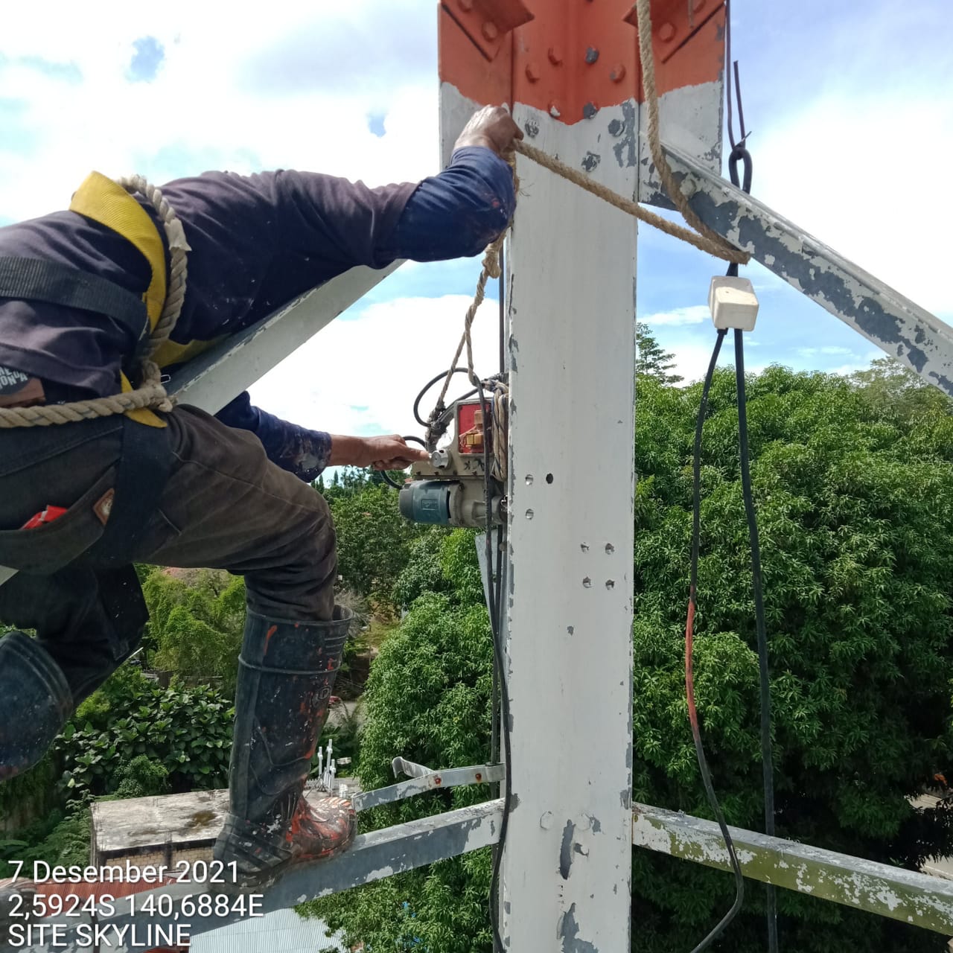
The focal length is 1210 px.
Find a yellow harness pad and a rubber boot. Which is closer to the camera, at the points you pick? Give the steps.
Yellow harness pad: at (142, 237), depth ≈ 159.4 cm
Rubber boot: at (282, 749), depth ≈ 176.6 cm
Compare the depths: 159.4 < 176.6
Closer to the camera: yellow harness pad
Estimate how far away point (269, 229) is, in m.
1.720
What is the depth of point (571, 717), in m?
2.046
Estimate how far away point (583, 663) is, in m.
2.043
